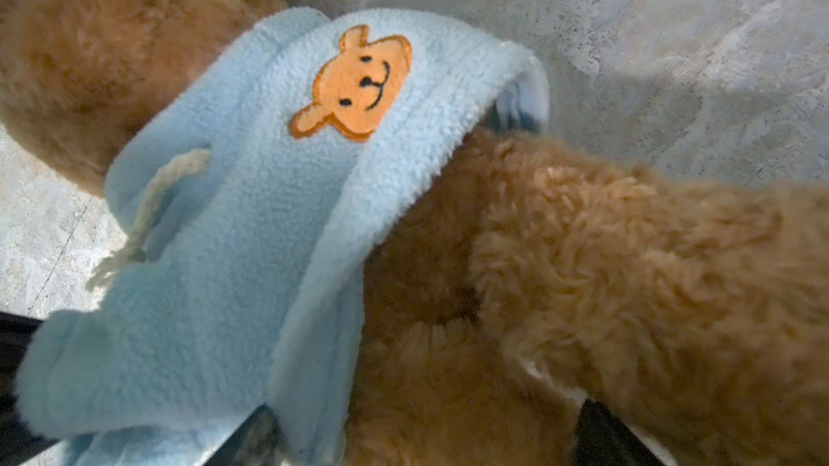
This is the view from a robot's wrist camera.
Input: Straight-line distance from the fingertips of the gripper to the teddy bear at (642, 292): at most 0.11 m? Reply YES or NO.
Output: YES
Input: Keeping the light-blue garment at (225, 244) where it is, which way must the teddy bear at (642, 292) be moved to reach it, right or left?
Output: left
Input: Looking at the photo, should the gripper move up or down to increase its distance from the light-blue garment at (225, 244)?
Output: down
